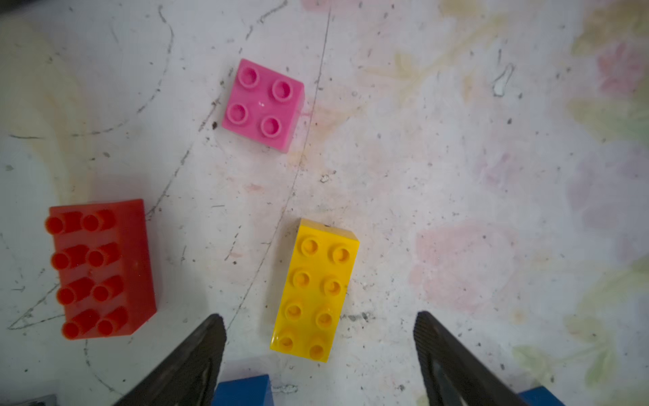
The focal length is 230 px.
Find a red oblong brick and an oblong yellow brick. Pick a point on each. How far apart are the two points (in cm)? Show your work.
Red oblong brick: at (102, 267), depth ≈ 10.9 cm
Oblong yellow brick: at (315, 288), depth ≈ 11.7 cm
Offset in the image plane ≈ 10.3 cm
Depth offset = 11.7 − 10.9 = 0.8 cm
Distance = √(offset in the image plane² + depth offset²) = √(10.3² + 0.8²) = 10.3 cm
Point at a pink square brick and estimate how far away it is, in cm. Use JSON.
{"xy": [263, 105], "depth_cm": 10.9}
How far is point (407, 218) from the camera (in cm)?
13.5
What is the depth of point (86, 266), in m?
0.114
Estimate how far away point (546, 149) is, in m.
0.135
